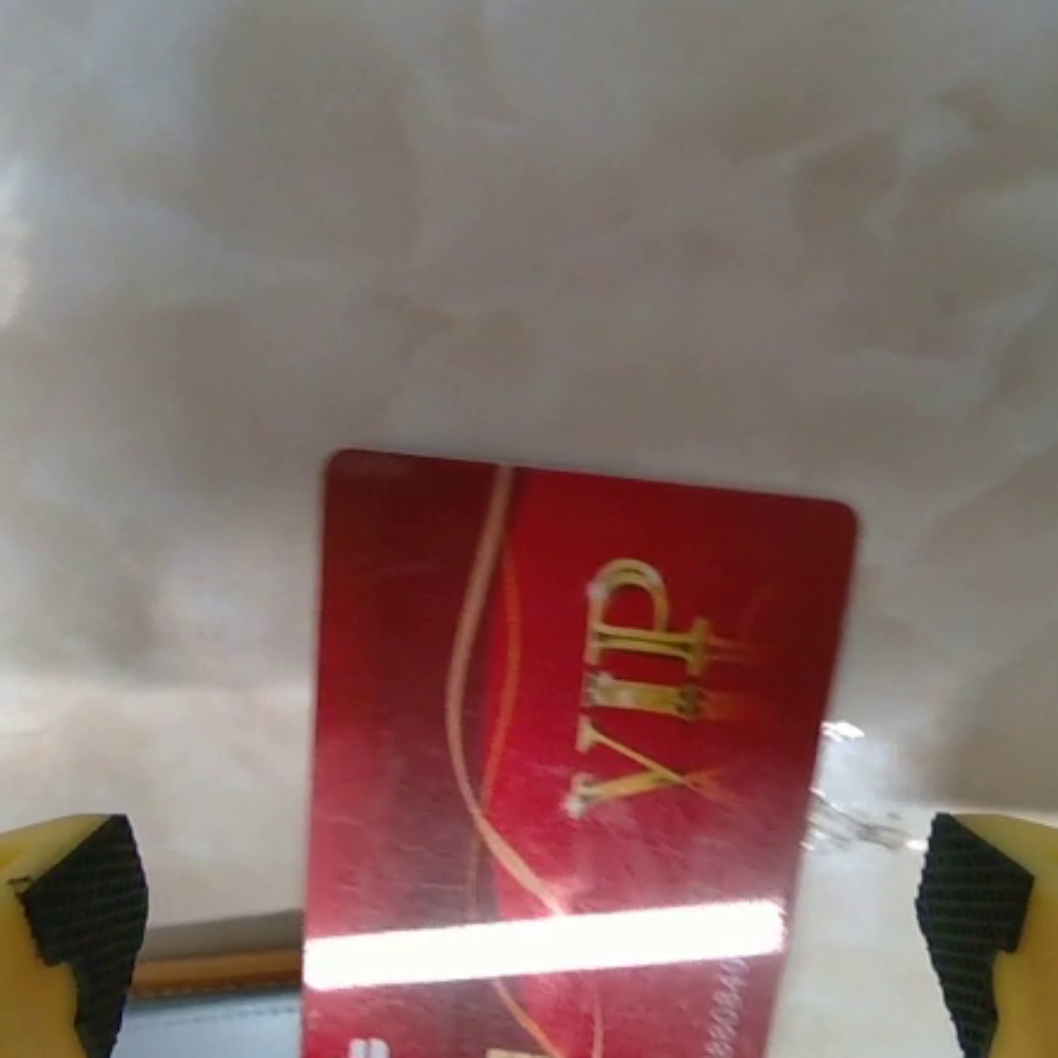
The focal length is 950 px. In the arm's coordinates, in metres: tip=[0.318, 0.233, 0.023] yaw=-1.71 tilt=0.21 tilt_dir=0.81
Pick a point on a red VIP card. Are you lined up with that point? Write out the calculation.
Red VIP card: pixel (578, 709)
Spot straight below the gripper: (556, 775)
Error right in the picture ~ 0.002 m
Error up in the picture ~ 0.009 m
Picture right, in the arm's axes = (cos(yaw), sin(yaw)) = (cos(-1.71), sin(-1.71)) = (-0.139, -0.990)
Picture up, in the arm's axes = (-sin(yaw), cos(yaw)) = (0.990, -0.139)
Move = error right * picture right + error up * picture up = 0.002 * (-0.139, -0.990) + 0.009 * (0.990, -0.139) = (0.009, -0.003) m
New position = tip + move = (0.318, 0.233) + (0.009, -0.003) = (0.327, 0.230) m
Length of the move = sqrt(0.009**2 + (-0.003)**2) = 0.009 m
Lined up (within 0.02 m)? 0.009 < 0.02, so yes
